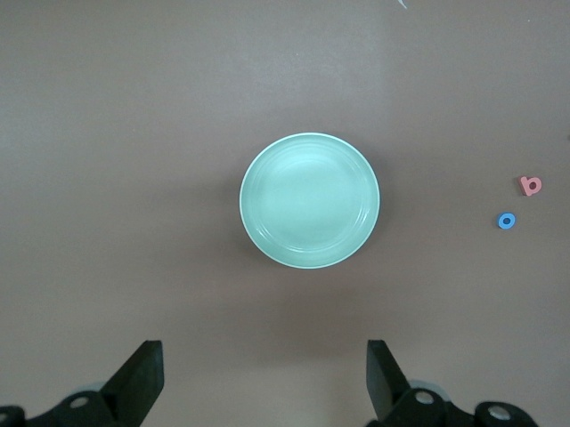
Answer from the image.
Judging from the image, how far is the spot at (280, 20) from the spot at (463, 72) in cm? 25.4 centimetres
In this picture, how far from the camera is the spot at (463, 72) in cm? 46.2 centimetres
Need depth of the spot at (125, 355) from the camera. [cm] 58.8 centimetres
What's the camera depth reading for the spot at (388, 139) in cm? 48.8 centimetres
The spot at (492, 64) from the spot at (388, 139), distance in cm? 16.5 centimetres
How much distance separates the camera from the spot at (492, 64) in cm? 45.9 centimetres
